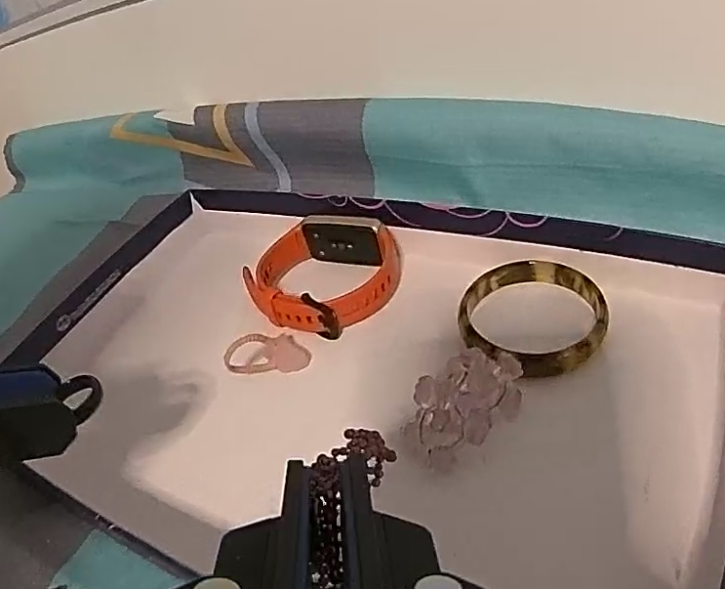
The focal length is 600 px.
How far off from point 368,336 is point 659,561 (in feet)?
0.484

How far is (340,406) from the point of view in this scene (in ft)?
0.746

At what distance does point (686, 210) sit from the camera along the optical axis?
0.275m

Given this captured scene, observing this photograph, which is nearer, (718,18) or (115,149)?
(718,18)

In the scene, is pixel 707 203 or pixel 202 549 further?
pixel 707 203

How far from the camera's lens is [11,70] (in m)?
0.507

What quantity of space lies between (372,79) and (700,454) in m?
0.276

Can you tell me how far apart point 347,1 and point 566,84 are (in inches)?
5.28

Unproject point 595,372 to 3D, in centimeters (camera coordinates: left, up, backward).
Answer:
(-8.8, -2.8, -21.3)

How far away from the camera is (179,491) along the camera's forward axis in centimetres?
20.8

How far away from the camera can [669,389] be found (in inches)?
7.83

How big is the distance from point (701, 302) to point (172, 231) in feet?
0.925

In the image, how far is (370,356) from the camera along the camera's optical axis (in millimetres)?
245

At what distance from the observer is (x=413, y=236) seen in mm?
283

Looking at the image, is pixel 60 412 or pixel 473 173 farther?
pixel 473 173

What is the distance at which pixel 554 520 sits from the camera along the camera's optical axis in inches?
6.79

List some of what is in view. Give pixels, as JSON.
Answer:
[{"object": "dark purple bead bracelet", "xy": [329, 533]}]

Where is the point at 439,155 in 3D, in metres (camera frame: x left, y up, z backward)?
(-0.045, 0.079, -0.336)
